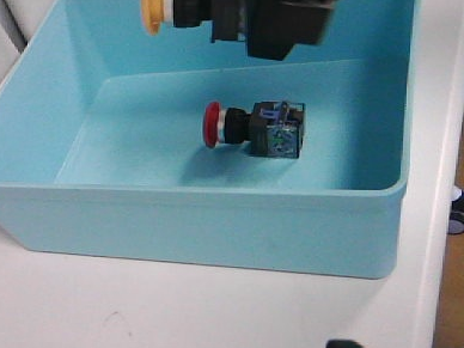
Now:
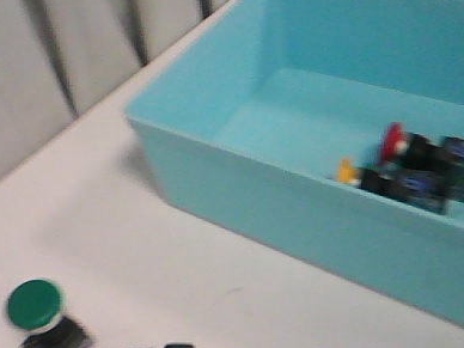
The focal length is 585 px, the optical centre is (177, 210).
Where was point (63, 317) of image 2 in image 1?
out of view
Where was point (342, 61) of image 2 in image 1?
[157, 54]
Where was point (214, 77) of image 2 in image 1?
[36, 110]
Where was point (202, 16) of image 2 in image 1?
[16, 48]
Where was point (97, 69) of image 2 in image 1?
out of view
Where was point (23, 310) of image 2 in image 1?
out of view
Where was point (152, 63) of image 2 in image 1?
out of view
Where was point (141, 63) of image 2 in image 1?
out of view
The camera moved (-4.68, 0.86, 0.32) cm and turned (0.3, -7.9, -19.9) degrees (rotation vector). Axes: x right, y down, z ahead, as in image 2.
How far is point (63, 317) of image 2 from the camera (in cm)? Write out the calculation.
Match in image 1: out of view, so can't triangulate
Estimated depth ≈ 37.9 cm
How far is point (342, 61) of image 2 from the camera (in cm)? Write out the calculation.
Match in image 1: (157, 54)
Lens distortion: small
Without the rotation = (157, 54) rotated by (-0.3, 7.9, 19.9) degrees = (291, 72)
Disparity in x = 291 − 342 = -51 px
Pixels from centre = 291 − 177 = 114 px
Depth = (focal length × move right − pixels from centre × move ahead) ÷ disparity = (585 × (-4.68) − 114 × 0.32) ÷ (-51) = (-2737.8 − 36.48) ÷ (-51) = -2774.28 ÷ (-51) = 54.4 cm
